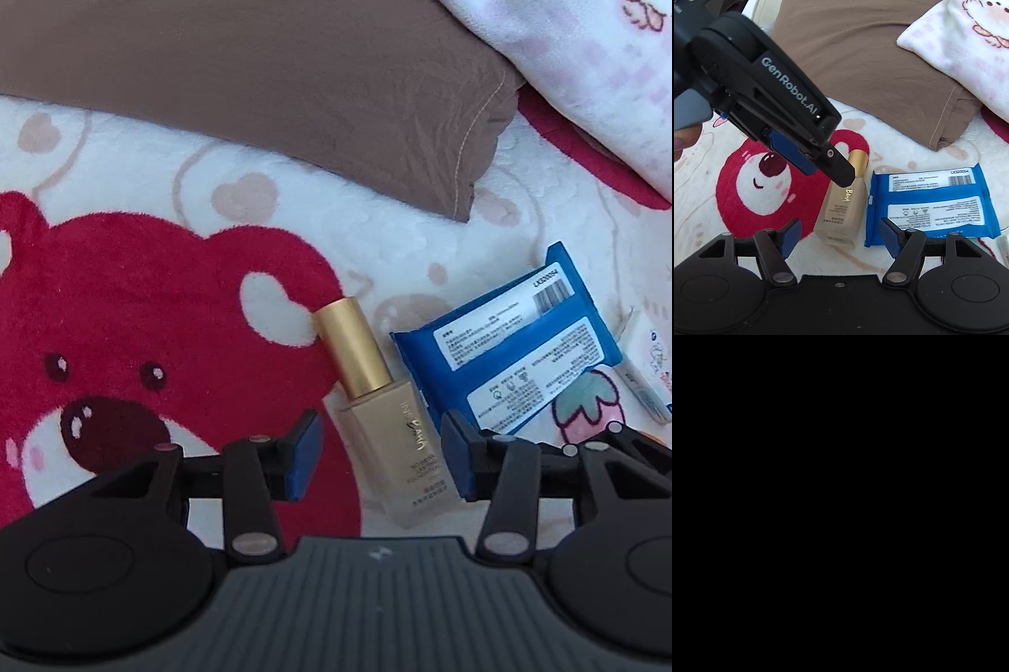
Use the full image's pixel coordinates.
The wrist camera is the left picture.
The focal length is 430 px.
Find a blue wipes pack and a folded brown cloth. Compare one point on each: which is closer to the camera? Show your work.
Blue wipes pack: pixel (512, 361), depth: about 22.2 cm
Folded brown cloth: pixel (259, 80), depth: about 18.5 cm
Depths: 18.5 < 22.2
Answer: folded brown cloth
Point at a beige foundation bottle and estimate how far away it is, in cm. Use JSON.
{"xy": [393, 425], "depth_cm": 18.6}
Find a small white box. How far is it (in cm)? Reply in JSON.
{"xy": [654, 373], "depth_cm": 25.2}
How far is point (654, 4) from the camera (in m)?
0.148
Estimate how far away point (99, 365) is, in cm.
16.7
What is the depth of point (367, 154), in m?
0.218
